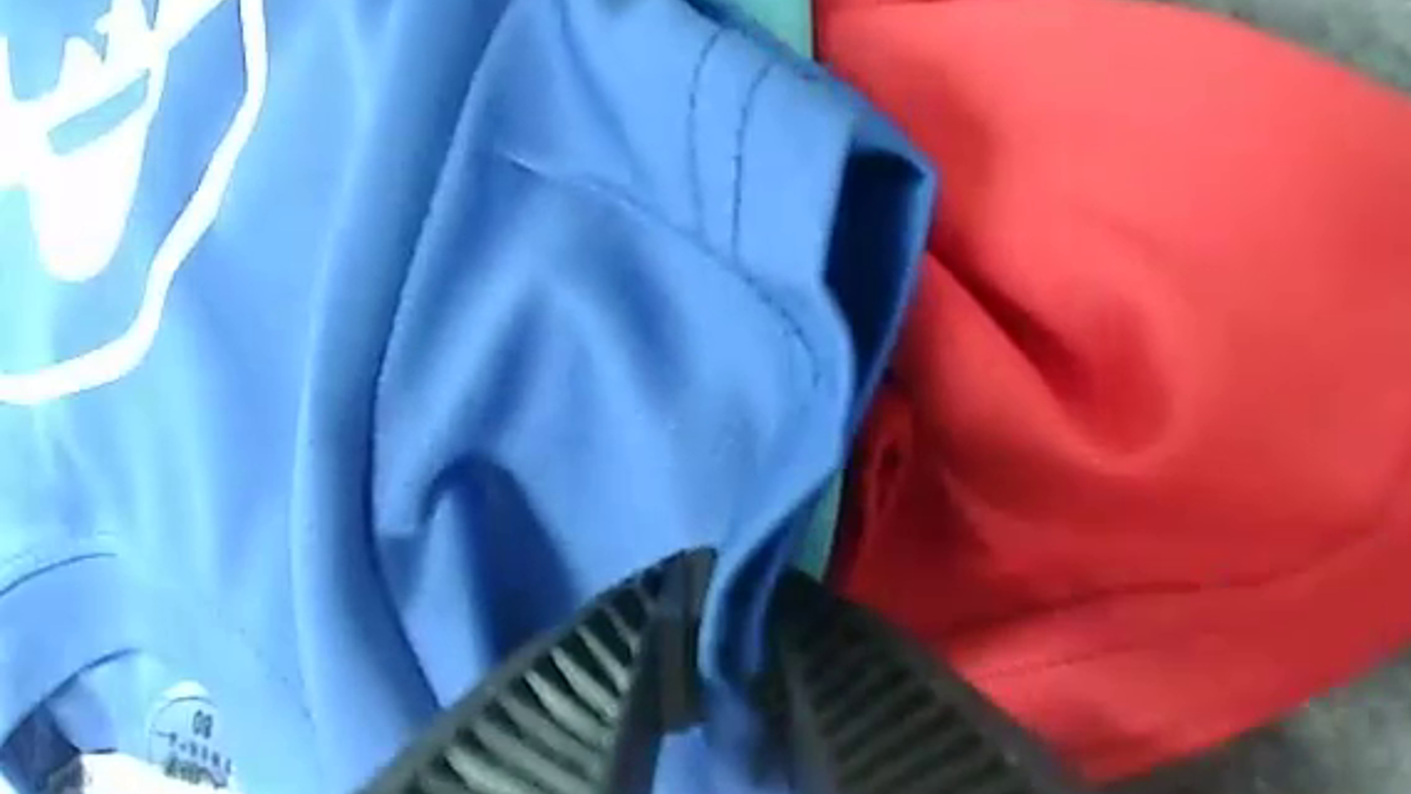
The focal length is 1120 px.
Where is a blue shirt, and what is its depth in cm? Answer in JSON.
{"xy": [499, 294], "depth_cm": 12.0}
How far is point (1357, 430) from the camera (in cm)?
10.5
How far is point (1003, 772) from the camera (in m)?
0.091
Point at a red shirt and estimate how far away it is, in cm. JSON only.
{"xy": [1166, 365], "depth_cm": 10.5}
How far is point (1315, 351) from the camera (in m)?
0.105
